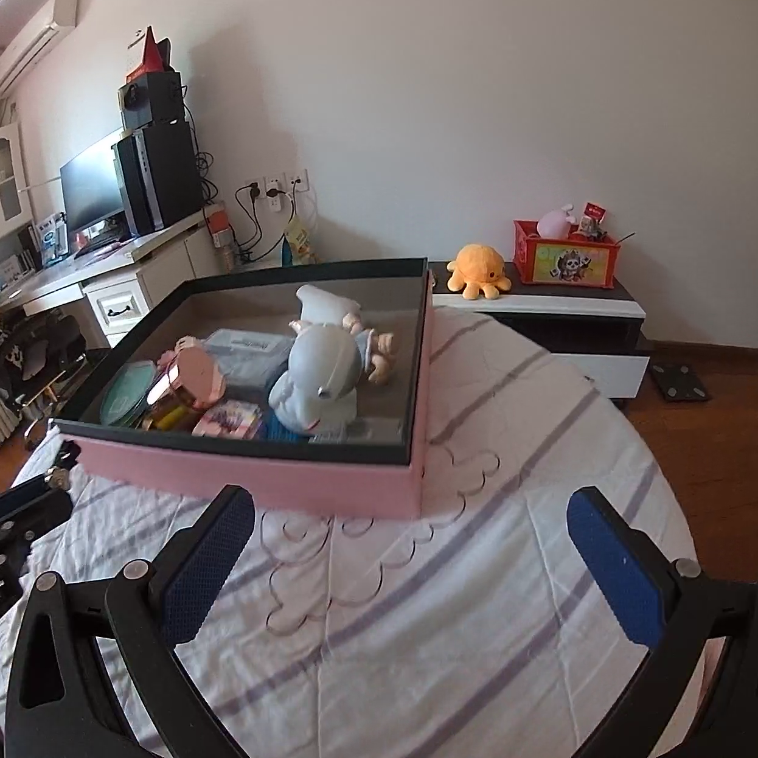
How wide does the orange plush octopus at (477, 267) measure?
16.5cm
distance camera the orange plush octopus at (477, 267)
105.2cm
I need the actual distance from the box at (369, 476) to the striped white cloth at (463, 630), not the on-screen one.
8.7cm
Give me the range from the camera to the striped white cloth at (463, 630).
14.3cm
